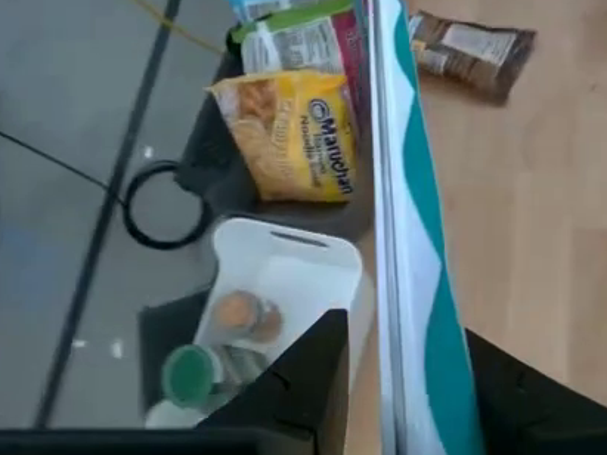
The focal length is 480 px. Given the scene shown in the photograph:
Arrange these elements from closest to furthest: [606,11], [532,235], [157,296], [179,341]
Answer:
[532,235] < [606,11] < [179,341] < [157,296]

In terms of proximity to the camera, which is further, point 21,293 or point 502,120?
point 21,293

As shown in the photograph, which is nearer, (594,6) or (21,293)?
(594,6)

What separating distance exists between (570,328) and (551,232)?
0.079 m

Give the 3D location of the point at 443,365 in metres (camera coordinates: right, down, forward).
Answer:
(0.021, 0.021, 0.071)

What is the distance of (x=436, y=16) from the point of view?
47.7cm

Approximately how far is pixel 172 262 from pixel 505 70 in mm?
1377

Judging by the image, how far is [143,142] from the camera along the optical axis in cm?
188.4

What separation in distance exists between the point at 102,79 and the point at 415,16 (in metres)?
1.962

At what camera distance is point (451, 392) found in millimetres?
69

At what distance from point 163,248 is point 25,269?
2.239ft

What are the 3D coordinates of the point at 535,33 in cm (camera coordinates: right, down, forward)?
(21.9, -18.3, 44.2)

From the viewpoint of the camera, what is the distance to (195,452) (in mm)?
35

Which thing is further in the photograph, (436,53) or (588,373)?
(436,53)

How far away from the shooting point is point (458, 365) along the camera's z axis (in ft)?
0.232

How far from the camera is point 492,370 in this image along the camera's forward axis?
0.071 metres

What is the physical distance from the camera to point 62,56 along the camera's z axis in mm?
2300

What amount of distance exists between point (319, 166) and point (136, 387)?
134.4 cm

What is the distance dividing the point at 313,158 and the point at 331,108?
0.050 m

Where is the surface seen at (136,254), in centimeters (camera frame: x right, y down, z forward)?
(-58.2, 9.7, 170.6)

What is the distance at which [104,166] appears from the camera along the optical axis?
1933mm

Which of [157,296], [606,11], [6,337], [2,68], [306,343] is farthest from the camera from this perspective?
[2,68]

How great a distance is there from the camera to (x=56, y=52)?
2330mm
